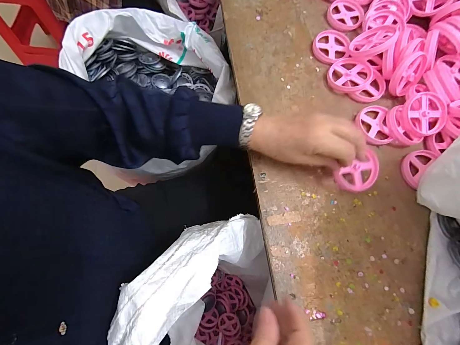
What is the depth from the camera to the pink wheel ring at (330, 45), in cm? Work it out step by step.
Opposite edges: (311, 47), (349, 47)
Physical span parallel to the image plane ~ 6.5 cm
Span in pixels = 349 - 311 = 38 px
Focal length ~ 220 px
Distance from the camera = focal length * physical span / span in pixels = 220 * 6.5 / 38 = 37.6 cm
